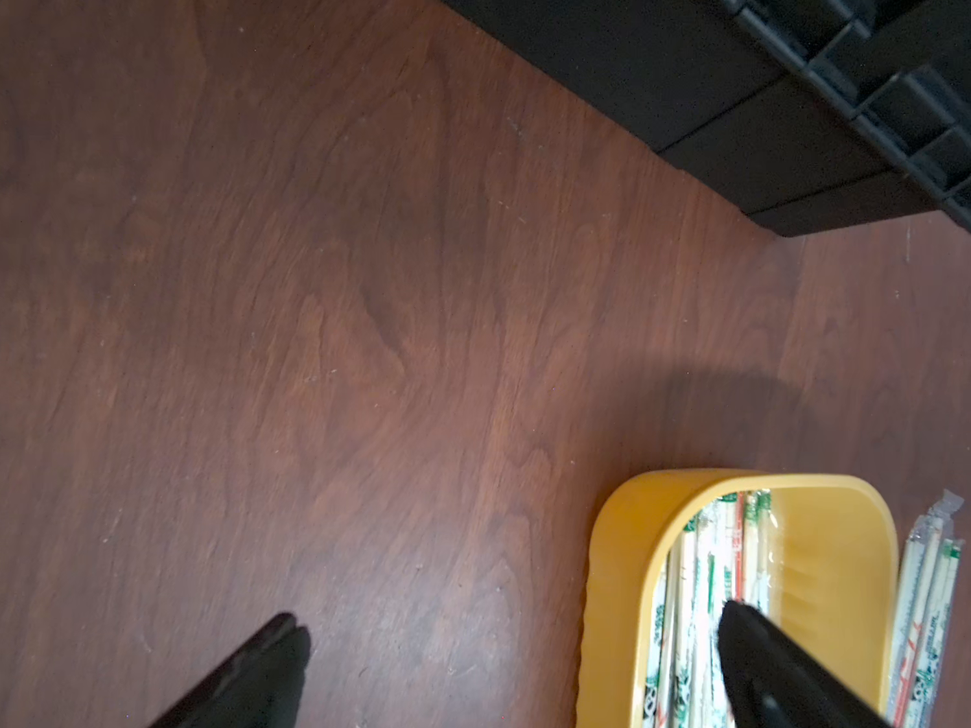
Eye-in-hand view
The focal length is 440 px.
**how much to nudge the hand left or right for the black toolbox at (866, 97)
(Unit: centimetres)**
Maybe 11.7 centimetres right.

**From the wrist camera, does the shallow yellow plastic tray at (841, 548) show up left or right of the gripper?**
Right.

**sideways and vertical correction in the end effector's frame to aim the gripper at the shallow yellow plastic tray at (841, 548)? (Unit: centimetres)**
The gripper should go 18.4 centimetres right and 10.9 centimetres down.

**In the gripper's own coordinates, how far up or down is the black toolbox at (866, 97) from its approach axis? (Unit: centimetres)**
The gripper's vertical error to the black toolbox at (866, 97), expressed in its own frame, is 9.8 centimetres up.

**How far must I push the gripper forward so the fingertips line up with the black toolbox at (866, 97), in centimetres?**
Roughly 10.7 centimetres.

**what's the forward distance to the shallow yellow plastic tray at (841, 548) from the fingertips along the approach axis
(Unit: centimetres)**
About 11.6 centimetres.

